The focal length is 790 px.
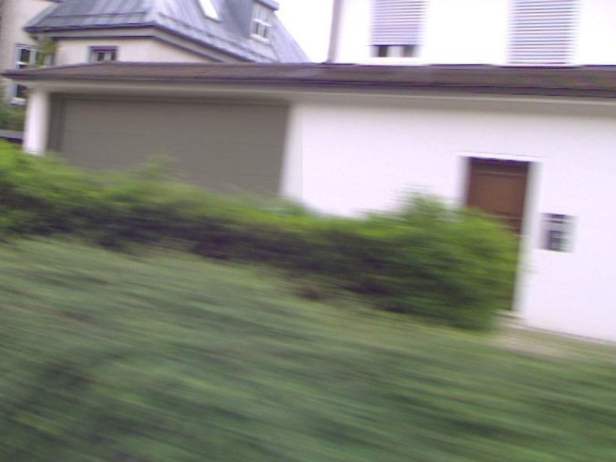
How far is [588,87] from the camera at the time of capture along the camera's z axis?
11384 millimetres

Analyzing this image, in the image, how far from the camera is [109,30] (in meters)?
21.7

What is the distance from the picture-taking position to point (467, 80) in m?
12.9

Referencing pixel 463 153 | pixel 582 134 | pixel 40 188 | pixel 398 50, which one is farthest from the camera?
pixel 398 50

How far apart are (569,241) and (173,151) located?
7.27 m

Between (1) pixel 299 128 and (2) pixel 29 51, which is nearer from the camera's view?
(1) pixel 299 128

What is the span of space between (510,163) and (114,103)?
8223 mm

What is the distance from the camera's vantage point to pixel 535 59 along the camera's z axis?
528 inches

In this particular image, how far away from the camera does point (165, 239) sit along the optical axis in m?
7.29

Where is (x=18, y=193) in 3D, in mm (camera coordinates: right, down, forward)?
(-3096, -385, 8201)

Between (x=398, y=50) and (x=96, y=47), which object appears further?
(x=96, y=47)

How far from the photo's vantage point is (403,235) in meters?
6.23

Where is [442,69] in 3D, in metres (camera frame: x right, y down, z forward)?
(2.31, -2.71, 14.02)

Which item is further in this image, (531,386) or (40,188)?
(40,188)

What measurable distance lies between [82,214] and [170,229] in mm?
1123

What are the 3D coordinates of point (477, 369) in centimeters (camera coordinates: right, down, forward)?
(153, 121, 750)

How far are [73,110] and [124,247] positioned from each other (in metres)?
10.2

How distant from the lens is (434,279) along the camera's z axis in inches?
238

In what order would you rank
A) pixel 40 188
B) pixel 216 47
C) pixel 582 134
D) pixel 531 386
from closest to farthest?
pixel 531 386
pixel 40 188
pixel 582 134
pixel 216 47

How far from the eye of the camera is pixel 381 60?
17.1m

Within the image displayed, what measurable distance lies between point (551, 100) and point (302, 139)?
4127 millimetres

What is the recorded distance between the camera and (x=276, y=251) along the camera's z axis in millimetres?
6743

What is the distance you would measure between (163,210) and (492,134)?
645 centimetres
